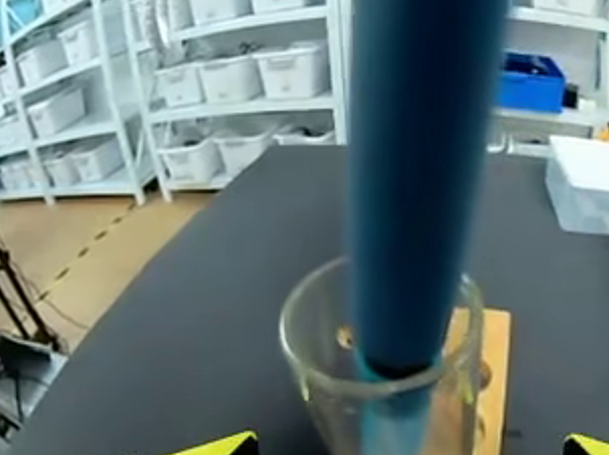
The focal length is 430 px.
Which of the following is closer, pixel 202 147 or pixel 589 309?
pixel 589 309

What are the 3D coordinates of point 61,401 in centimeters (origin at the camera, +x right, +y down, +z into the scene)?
(-22.2, 13.5, 30.6)

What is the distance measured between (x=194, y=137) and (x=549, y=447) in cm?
261.0

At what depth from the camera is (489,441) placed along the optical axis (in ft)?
0.452

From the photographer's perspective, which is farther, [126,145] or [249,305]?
[126,145]

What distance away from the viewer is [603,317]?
0.911ft

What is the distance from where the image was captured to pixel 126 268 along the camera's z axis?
1.989 metres

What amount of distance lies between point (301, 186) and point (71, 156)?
284.9 centimetres

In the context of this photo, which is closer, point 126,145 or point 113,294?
point 113,294

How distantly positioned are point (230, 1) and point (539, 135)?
1644mm

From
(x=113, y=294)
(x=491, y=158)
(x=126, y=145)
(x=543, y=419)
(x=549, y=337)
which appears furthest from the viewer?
(x=126, y=145)

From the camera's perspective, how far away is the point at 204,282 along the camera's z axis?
411mm

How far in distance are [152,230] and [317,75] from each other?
1186mm

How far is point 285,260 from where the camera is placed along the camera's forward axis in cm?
42.1

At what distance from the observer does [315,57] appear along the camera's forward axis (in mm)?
1786

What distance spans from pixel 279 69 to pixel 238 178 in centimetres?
137.0

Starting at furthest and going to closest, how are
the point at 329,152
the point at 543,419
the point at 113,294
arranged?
the point at 113,294
the point at 329,152
the point at 543,419

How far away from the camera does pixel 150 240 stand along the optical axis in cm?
217.6

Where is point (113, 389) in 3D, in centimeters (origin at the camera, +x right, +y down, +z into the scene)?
(-16.5, 12.3, 31.0)

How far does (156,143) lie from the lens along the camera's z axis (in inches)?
95.14

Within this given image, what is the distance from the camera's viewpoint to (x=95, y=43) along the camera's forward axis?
85.65 inches

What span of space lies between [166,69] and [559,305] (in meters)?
2.270

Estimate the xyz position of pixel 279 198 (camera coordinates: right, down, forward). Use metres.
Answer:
(-0.033, -0.037, 0.541)
